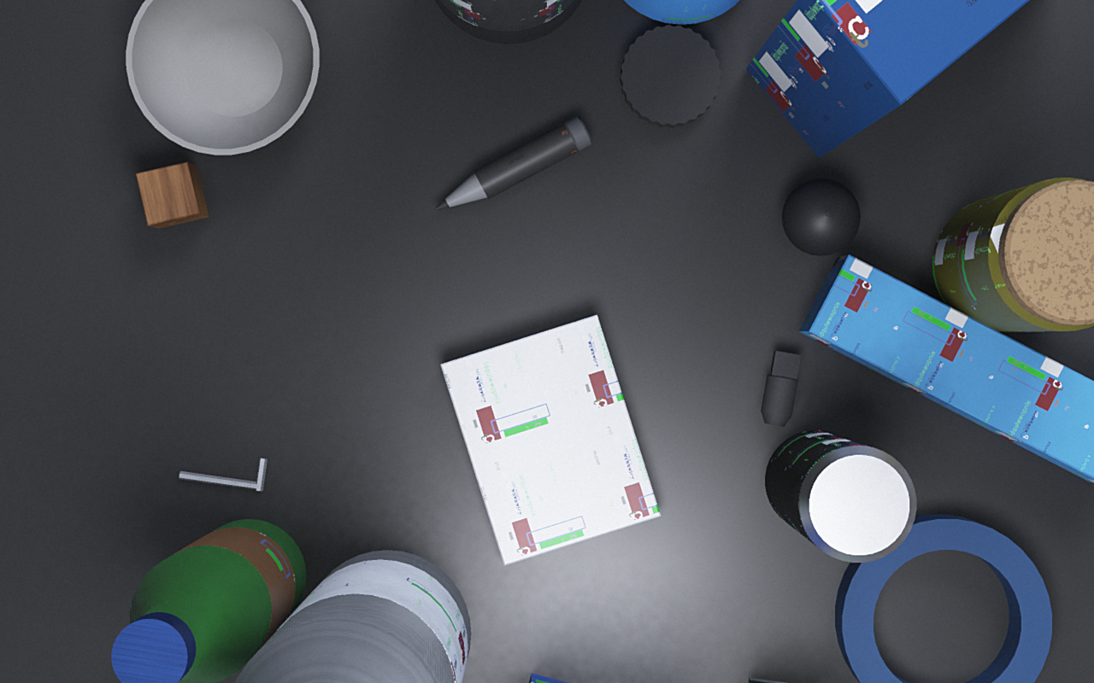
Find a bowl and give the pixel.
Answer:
(222, 70)

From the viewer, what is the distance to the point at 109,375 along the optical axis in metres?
0.922

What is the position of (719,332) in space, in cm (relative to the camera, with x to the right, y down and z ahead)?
(9.0, -0.5, 92.2)

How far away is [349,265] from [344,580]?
0.601 feet

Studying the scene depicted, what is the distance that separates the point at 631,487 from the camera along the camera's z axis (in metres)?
0.900

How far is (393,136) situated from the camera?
92.2 cm

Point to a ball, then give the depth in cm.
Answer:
(820, 217), 88.2 cm

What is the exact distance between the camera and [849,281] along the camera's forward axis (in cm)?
88.3

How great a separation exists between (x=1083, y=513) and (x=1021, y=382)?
0.090 m

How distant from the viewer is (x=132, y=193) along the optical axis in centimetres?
92.2

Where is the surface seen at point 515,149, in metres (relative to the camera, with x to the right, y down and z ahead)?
(-0.016, -0.099, 0.909)

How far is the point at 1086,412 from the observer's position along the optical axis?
884 mm

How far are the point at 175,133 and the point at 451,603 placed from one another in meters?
0.275

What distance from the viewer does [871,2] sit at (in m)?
0.706

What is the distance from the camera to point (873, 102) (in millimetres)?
742

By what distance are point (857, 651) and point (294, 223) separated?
1.202 feet
